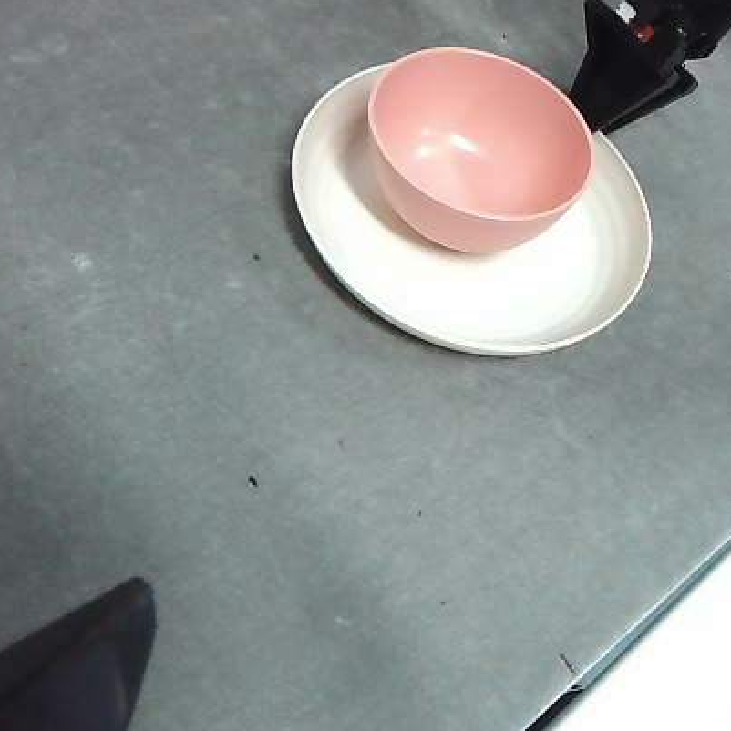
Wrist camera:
**Question:** For alignment with the bowl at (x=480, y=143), how should the TCP move sideways and vertically in the tool frame?
[1] right by 0.8 cm and down by 4.2 cm
[2] right by 0.8 cm and up by 4.2 cm
**Answer:** [2] right by 0.8 cm and up by 4.2 cm

**Question:** How far into the scene is the white plate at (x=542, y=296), counting from the camera?
[1] 45.0 cm
[2] 20.8 cm
[3] 9.6 cm
[4] 4.4 cm
**Answer:** [1] 45.0 cm

**Question:** Give the lateral move that would center the gripper on the white plate.
[1] right by 4.2 cm
[2] left by 4.2 cm
**Answer:** [1] right by 4.2 cm

**Question:** How far in front of the tool tip does the bowl sit along the tool axis, ignoring sideways offset?
[1] 17.6 cm
[2] 26.5 cm
[3] 39.8 cm
**Answer:** [3] 39.8 cm

